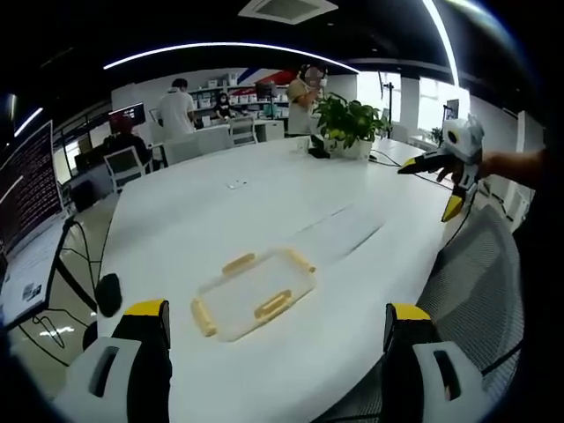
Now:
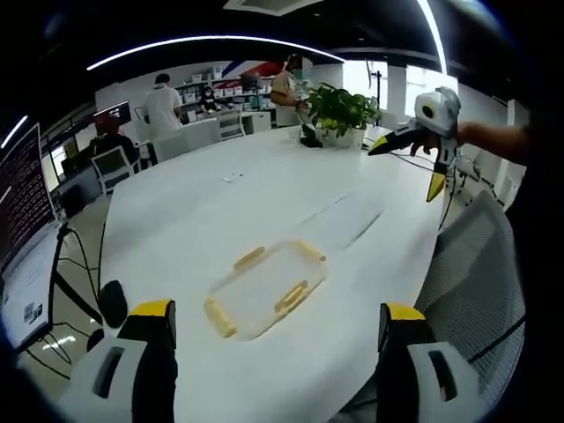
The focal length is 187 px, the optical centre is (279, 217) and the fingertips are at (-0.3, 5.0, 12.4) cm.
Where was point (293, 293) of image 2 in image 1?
[274, 302]
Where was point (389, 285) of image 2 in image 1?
[381, 299]
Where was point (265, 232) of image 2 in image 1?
[260, 238]
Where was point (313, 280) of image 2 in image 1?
[299, 290]
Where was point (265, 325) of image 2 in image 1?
[245, 329]
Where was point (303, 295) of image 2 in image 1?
[286, 304]
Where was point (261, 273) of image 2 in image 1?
[249, 279]
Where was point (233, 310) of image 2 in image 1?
[216, 312]
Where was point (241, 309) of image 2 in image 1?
[223, 312]
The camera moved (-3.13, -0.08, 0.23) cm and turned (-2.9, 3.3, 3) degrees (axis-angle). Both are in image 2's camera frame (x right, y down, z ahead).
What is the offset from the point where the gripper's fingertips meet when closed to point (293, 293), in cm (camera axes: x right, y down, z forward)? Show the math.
Same point in image 1: (274, 302)
Lens distortion: small
Corrected for the turn = (274, 302) rotated by (2.9, -3.3, -3) degrees = (268, 291)
Disparity in x = 268 - 293 = -25 px
Pixels from centre = 268 - 279 = -11 px
Depth = (focal length * move right - pixels from centre * move ahead) / disparity = (187 * (-3.13) - (-11) * 0.23) / (-25) = (-585.31 - (-2.53)) / (-25) = -582.78 / (-25) = 23.3 cm
Right of the camera ~ 1.9 cm
Down from the camera ~ 10.1 cm
Offset = (right, down, depth) - fingertips = (1.9, 10.1, 23.3) - (-0.3, 5.0, 12.4) = (2.2, 5.1, 10.9) cm
Would closing now pinch that exact spot? no
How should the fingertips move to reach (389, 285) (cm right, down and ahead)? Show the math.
Same point in image 1: (381, 299)
Lens distortion: too large to triangulate
Depth by eye ~ 25.5 cm
Right of the camera ~ 18.2 cm
Down from the camera ~ 11.1 cm
Offset = (right, down, depth) - fingertips = (18.2, 11.1, 25.5) - (-0.3, 5.0, 12.4) = (18.5, 6.1, 13.1) cm
Would closing now pinch that exact spot? no
